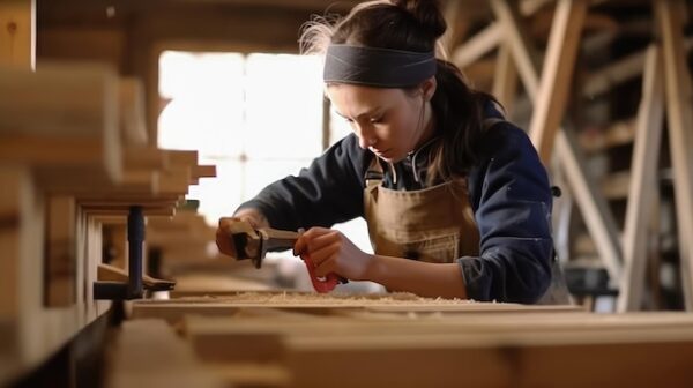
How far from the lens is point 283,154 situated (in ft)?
30.2

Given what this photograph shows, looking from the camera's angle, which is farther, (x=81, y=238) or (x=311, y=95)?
(x=311, y=95)

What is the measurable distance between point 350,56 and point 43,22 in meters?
4.00

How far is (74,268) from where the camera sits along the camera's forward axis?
1.31 m

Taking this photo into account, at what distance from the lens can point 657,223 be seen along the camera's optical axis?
18.9 feet

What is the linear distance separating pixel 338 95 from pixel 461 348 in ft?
5.38

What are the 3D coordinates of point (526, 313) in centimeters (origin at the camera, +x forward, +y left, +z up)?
(125, -25, -16)

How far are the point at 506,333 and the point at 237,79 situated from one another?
334 inches

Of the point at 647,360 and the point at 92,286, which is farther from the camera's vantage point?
the point at 92,286

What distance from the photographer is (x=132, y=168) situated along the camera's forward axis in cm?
103

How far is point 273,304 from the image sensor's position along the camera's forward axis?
1.59 meters

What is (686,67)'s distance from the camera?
4.70 m

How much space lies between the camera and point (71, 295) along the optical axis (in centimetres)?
118

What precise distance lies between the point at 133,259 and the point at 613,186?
512 cm

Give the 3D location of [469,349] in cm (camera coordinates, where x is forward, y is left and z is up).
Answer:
(81, -11, -14)

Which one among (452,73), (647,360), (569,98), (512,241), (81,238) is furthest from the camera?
(569,98)

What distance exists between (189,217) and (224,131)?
4936mm

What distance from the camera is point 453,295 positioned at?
6.66 feet

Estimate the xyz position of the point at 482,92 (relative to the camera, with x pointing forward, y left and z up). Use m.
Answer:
(2.56, -0.38, 0.28)

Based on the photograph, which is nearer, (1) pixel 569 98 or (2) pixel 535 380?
(2) pixel 535 380

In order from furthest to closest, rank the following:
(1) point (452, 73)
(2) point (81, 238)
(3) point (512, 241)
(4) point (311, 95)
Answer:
(4) point (311, 95) → (1) point (452, 73) → (3) point (512, 241) → (2) point (81, 238)

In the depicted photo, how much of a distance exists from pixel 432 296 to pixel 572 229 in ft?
17.1

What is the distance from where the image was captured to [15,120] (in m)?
0.74
